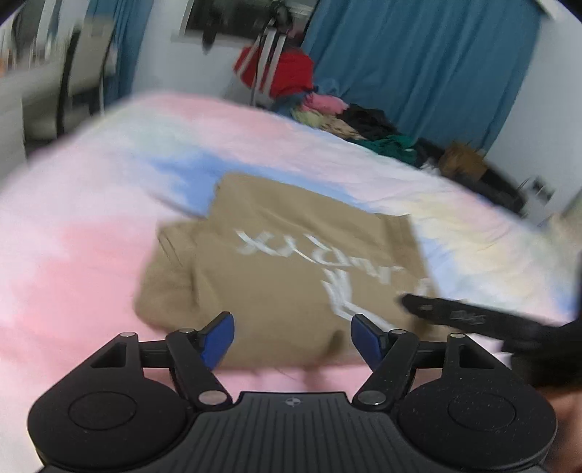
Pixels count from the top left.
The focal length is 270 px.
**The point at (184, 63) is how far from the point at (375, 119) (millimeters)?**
Around 1271 mm.

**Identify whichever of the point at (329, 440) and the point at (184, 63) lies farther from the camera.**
The point at (184, 63).

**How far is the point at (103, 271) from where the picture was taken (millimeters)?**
Around 201 mm.

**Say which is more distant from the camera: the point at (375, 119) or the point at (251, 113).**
The point at (375, 119).

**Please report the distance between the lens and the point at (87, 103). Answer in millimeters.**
Around 1051 mm.

